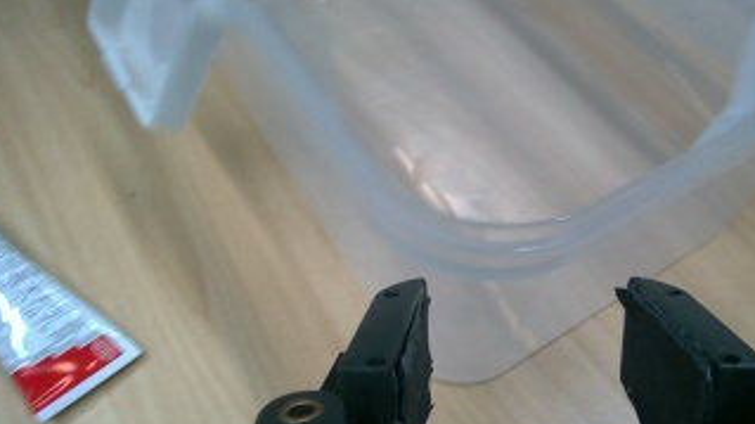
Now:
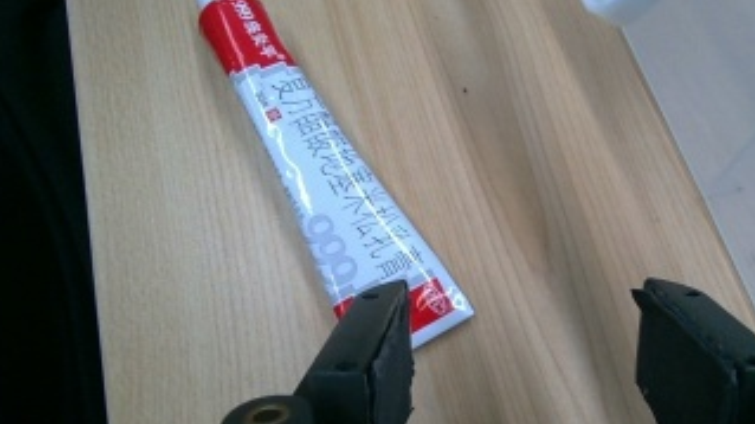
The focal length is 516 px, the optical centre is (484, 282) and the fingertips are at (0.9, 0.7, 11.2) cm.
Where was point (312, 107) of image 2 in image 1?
out of view
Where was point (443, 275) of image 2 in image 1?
[114, 330]
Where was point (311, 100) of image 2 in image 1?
out of view
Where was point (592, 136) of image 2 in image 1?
[237, 206]
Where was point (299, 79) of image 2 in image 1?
out of view
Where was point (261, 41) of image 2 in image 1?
out of view
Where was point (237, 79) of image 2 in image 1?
out of view
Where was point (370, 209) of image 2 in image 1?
[38, 296]
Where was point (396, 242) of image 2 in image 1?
[66, 314]
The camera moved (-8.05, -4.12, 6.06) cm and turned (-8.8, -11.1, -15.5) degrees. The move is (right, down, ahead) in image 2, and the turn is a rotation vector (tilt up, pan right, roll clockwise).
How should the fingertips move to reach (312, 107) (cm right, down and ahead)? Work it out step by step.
Same point in image 1: out of view, so can't triangulate
Depth by eye ≈ 14.4 cm
Right of the camera = (x - centre x) * depth / focal length = (312 - 484) * 14.4 / 516 = -4.8 cm
Down from the camera = (y - centre y) * depth / focal length = (107 - 282) * 14.4 / 516 = -4.9 cm
From the fingertips = (right, down, depth) - fingertips = (-4.8, -4.9, 14.4) - (0.9, 0.7, 11.2) = (-5.7, -5.6, 3.2) cm
Between the fingers? no
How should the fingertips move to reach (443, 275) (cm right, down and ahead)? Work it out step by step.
Same point in image 1: (114, 330)
Lens distortion: small
Corrected for the turn = (114, 330) rotated by (8.8, 11.1, 15.5) degrees = (255, 172)
Shift in x = 255 - 443 = -188 px
Pixels from centre = 255 - 484 = -229 px
Depth = (focal length * move right - pixels from centre * move ahead) / shift = (516 * (-8.05) - (-229) * 6.06) / (-188) = (-4153.8 - (-1387.74)) / (-188) = -2766.06 / (-188) = 14.7 cm
Right of the camera = (x - centre x) * depth / focal length = (443 - 484) * 14.7 / 516 = -1.2 cm
Down from the camera = (y - centre y) * depth / focal length = (275 - 282) * 14.7 / 516 = -0.2 cm
From the fingertips = (right, down, depth) - fingertips = (-1.2, -0.2, 14.7) - (0.9, 0.7, 11.2) = (-2.1, -0.9, 3.5) cm
Between the fingers? no
